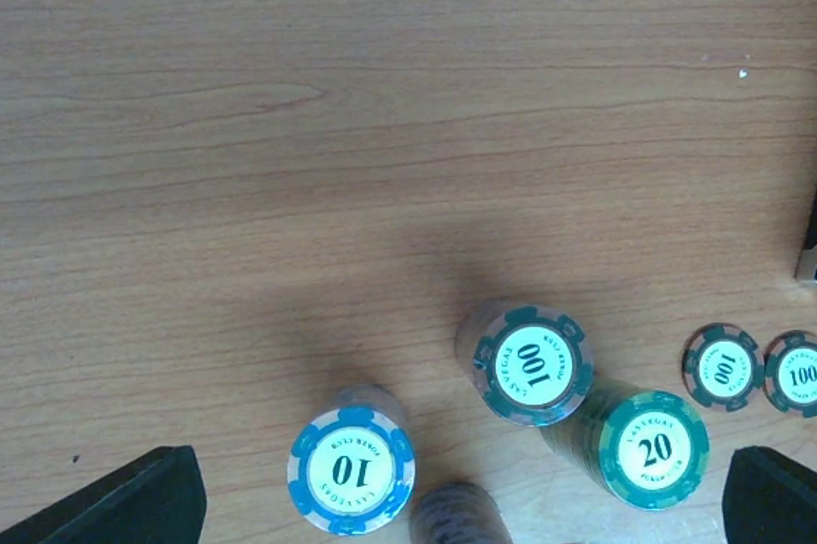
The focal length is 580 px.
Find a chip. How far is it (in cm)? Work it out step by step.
Position in the image: (352, 462)
Opposite edges: (313, 423), (402, 508)
Apparent span = sqrt((402 - 313)**2 + (508 - 423)**2) = 123 px
Actual span ~ 3.9 cm
Distance from the camera = focal length * actual span / apparent span = 580 * 3.9 / 123 = 18.4 cm
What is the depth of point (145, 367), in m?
0.238
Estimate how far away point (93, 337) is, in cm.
23.6
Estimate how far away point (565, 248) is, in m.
0.262
